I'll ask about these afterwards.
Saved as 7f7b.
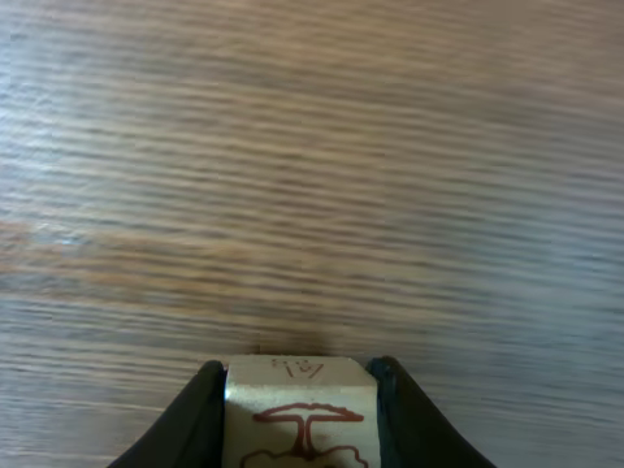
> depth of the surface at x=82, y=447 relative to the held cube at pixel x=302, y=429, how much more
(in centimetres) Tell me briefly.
About 3.2 centimetres further away.
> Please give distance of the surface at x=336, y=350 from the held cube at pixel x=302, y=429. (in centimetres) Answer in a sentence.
I get 3.8 centimetres.
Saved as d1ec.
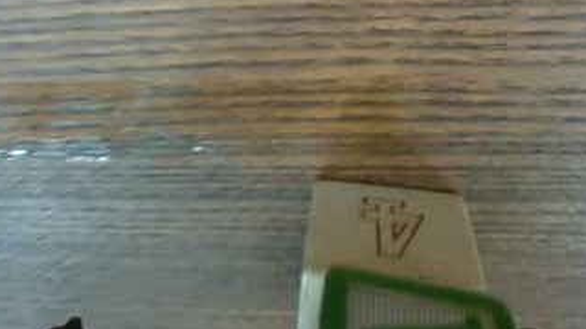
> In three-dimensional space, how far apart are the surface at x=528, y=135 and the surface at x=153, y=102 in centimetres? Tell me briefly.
About 7.4 centimetres.
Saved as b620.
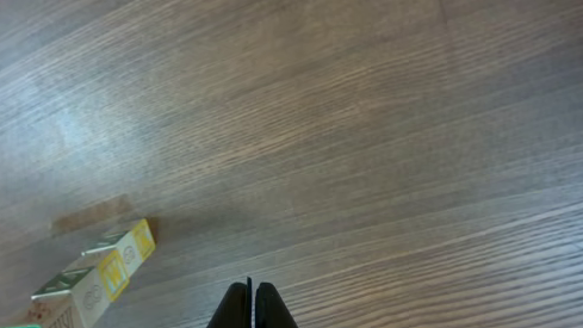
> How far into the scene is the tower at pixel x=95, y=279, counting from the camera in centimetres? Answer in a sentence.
It's about 24.8 centimetres away.
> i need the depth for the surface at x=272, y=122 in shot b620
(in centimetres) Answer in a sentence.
The camera is 31.4 centimetres from the surface at x=272, y=122 in shot b620.
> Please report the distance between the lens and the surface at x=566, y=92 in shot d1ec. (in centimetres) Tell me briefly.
Estimated at 10.9 centimetres.
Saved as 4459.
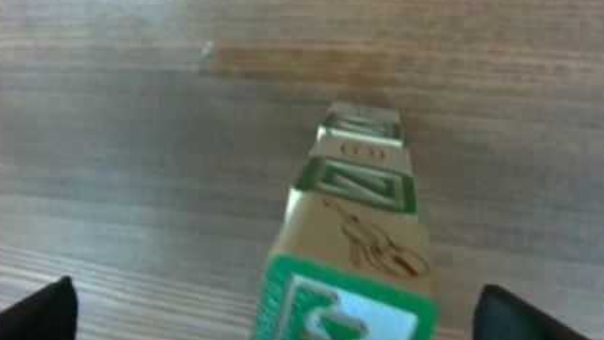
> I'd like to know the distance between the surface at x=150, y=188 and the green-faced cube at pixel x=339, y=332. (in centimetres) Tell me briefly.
Around 19.8 centimetres, point to point.
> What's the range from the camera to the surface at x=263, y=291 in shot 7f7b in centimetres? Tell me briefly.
Roughly 10.9 centimetres from the viewpoint.
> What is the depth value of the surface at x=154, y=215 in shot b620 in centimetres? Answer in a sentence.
The depth is 33.8 centimetres.
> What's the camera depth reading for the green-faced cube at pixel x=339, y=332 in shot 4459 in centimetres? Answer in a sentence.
It's about 8.5 centimetres away.
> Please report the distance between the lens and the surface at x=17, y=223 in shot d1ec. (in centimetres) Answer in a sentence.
Its depth is about 14.0 centimetres.
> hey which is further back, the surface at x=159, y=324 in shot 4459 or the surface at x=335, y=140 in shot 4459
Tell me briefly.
The surface at x=159, y=324 in shot 4459, by depth.
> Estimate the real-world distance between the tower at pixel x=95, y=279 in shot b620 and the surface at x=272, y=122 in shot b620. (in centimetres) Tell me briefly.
About 17.4 centimetres apart.
